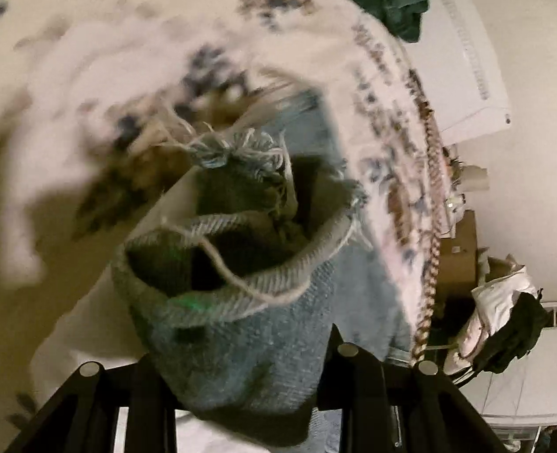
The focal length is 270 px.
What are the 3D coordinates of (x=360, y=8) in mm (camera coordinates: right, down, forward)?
(311, -749, 673)

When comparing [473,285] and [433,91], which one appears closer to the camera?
[433,91]

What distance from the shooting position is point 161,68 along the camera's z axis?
231 mm

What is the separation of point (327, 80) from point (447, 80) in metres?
1.17

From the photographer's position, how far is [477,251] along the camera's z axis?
1.85 meters

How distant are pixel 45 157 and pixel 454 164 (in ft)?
6.31

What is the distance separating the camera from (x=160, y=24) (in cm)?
22.9

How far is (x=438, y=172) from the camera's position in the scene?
3.343ft

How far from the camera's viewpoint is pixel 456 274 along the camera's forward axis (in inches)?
61.53

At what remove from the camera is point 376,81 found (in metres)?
0.64

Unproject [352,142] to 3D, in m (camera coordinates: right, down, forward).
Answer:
(0.142, -0.157, 0.481)

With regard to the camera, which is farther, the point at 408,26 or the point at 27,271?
the point at 408,26

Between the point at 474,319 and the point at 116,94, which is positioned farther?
the point at 474,319

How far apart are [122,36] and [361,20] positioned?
81.5cm

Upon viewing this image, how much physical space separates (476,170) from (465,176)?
98mm

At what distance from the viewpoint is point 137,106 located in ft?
0.69

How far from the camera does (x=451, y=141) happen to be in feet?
4.40
